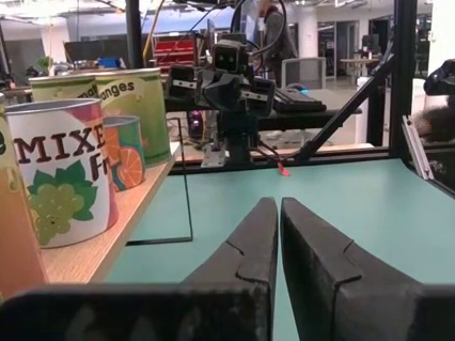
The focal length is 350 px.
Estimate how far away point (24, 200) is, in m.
0.121
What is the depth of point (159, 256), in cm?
46.7
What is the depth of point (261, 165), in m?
0.779
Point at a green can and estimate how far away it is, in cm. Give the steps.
Pixel: (62, 86)
Endpoints: (33, 89), (93, 84)
Span in the image = √((93 − 33)² + (89 − 84)²) = 60 px
Real span ≈ 5.7 cm
Distance from the camera = focal length × real span / span in the image = 350 × 5.7 / 60 = 33.2 cm
